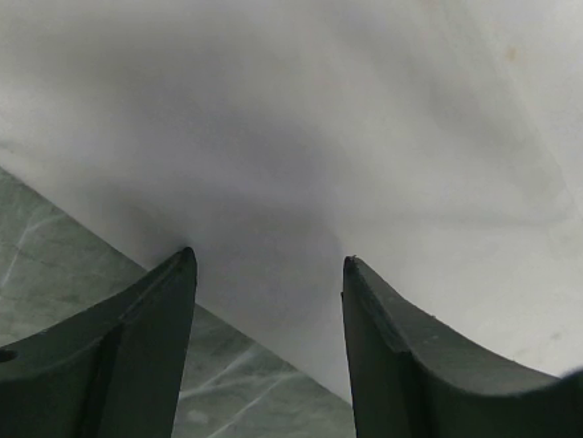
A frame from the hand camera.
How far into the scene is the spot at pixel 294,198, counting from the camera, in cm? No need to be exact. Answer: About 16 centimeters.
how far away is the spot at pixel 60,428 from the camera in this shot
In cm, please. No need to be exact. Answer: About 7 centimeters.
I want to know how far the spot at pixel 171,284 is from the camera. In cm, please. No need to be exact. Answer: About 12 centimeters.
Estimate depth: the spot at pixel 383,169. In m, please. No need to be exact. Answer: About 0.16 meters.
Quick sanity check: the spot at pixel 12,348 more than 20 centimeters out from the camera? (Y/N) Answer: N.
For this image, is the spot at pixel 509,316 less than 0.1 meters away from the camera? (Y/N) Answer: N.
